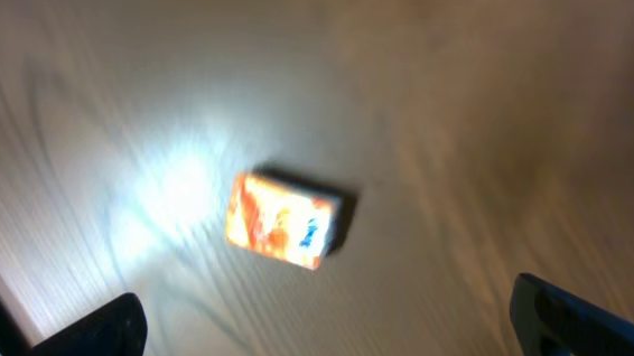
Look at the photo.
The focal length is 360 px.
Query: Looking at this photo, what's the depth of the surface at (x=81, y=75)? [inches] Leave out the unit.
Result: 11.5
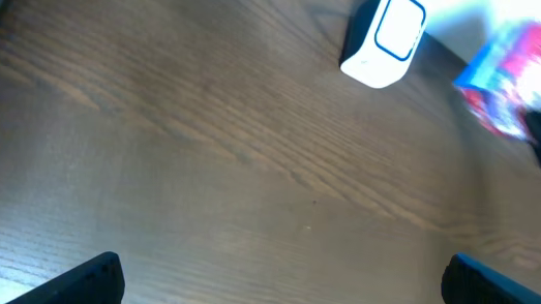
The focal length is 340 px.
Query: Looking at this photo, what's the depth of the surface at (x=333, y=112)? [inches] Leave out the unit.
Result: 19.7
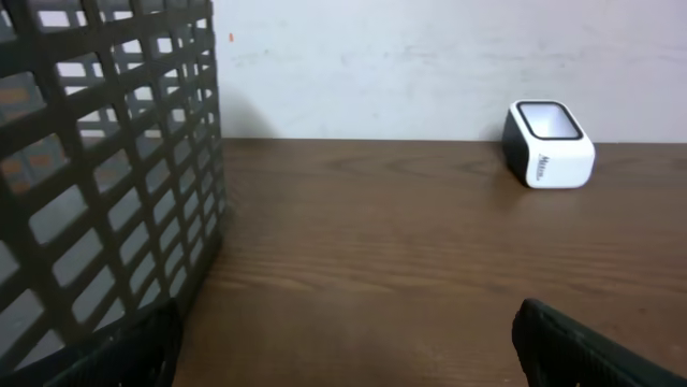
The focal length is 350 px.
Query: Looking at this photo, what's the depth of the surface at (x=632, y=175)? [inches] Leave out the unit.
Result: 20.0
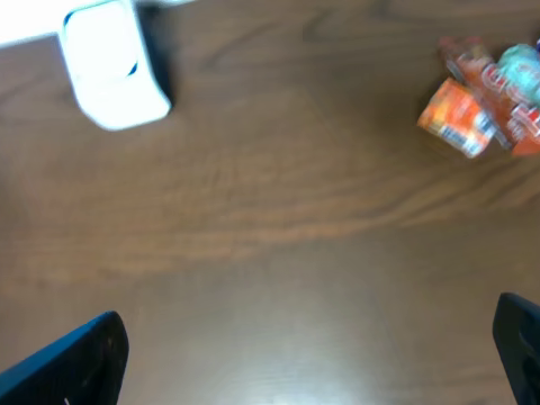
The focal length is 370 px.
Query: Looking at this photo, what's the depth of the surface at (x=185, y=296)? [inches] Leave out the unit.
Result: 16.6
